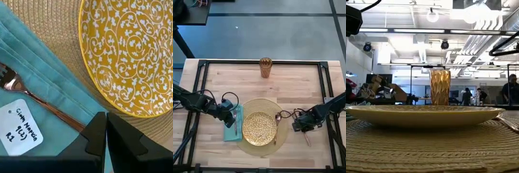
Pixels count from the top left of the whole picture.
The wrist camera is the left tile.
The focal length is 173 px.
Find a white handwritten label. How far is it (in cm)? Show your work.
Position in the image: (16, 127)
Edges: (5, 105), (27, 151)
Apparent size = sqrt((27 - 5)^2 + (151 - 105)^2) = 51 px
Real size ≈ 5.2 cm
Distance = focal length * real size / apparent size = 173 * 5.2 / 51 = 17.6 cm
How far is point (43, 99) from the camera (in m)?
0.185
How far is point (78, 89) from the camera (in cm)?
20.4
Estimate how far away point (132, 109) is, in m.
0.228
